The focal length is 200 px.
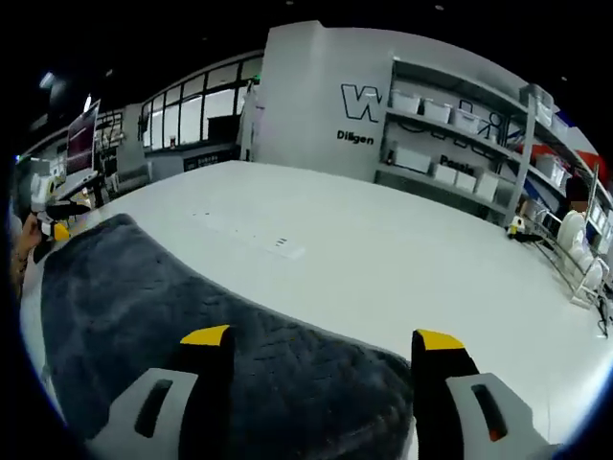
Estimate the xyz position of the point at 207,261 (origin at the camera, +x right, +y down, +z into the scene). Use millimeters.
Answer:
(-126, 26, 210)

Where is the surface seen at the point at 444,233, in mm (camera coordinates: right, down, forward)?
(382, -15, 514)

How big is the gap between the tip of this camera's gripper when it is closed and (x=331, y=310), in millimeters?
68

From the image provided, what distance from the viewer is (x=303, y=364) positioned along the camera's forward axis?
0.134m

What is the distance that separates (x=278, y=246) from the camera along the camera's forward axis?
27.1 cm

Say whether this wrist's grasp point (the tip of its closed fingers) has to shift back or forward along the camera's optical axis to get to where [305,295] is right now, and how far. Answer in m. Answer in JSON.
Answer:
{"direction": "forward", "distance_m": 0.076}

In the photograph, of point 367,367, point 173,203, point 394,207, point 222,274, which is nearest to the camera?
point 367,367

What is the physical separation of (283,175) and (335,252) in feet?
1.360

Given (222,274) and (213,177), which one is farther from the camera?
(213,177)

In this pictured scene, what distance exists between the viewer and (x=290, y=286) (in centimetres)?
21.2

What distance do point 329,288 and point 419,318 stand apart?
0.372 feet

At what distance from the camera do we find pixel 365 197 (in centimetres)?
60.7

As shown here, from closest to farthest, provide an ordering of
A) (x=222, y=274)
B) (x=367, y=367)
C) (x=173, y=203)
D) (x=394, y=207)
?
(x=367, y=367) → (x=222, y=274) → (x=173, y=203) → (x=394, y=207)

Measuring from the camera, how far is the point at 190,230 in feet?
0.823

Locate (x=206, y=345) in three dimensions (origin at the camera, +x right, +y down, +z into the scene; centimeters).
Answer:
(-5.3, 5.2, 7.7)

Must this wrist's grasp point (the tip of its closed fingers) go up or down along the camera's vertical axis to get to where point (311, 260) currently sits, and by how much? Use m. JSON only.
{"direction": "up", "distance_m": 0.027}

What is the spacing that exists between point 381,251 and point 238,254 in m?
0.222

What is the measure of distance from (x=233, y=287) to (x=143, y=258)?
0.418ft

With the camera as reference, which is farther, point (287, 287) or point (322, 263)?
point (322, 263)

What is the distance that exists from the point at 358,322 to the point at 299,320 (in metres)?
0.059

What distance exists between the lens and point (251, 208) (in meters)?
0.358

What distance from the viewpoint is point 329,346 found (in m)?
0.155

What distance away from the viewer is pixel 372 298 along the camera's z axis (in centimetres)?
22.0

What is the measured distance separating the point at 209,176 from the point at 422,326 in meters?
0.567

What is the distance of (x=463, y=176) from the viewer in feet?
2.955

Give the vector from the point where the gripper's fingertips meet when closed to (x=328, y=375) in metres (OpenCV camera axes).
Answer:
(-0.002, 0.050, 0.002)
